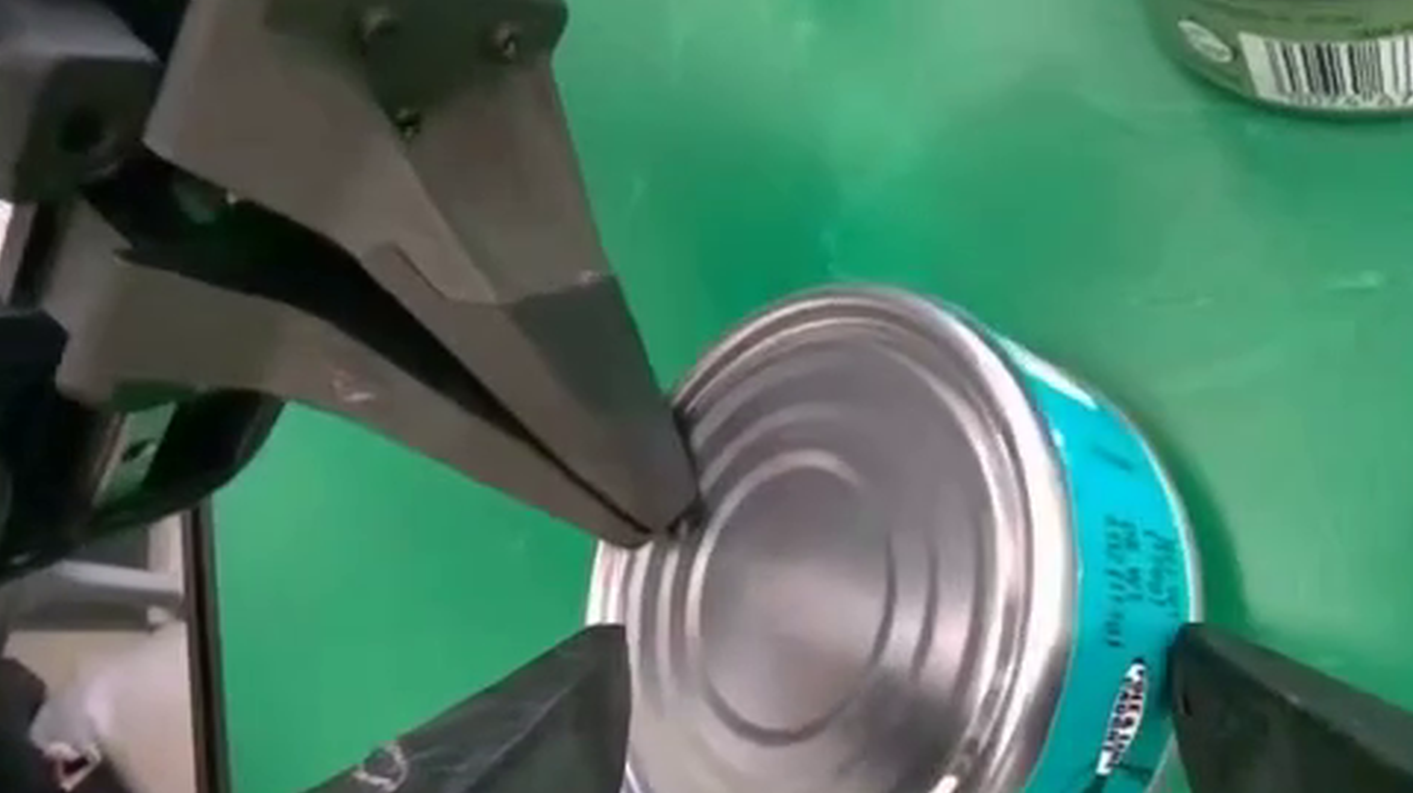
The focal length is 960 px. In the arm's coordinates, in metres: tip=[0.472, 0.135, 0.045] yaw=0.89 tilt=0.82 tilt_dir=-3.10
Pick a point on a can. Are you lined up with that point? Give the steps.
Can: at (868, 694)
Where the gripper would land if it went straight down: (925, 676)
Error right in the picture ≈ -0.005 m
Error up in the picture ≈ -0.002 m
Picture right, in the arm's axes = (cos(yaw), sin(yaw)) = (cos(0.89), sin(0.89)) = (0.629, 0.777)
Picture up, in the arm's axes = (-sin(yaw), cos(yaw)) = (-0.777, 0.629)
Move = error right · picture right + error up · picture up = -0.005 · (0.629, 0.777) + (-0.002) · (-0.777, 0.629) = (-0.002, -0.005) m
New position = tip + move = (0.472, 0.135) + (-0.002, -0.005) = (0.470, 0.130) m
Distance to move = √((-0.002)² + (-0.005)²) = 0.005 m
Lined up (within 0.02 m)? 0.005 < 0.02, so yes
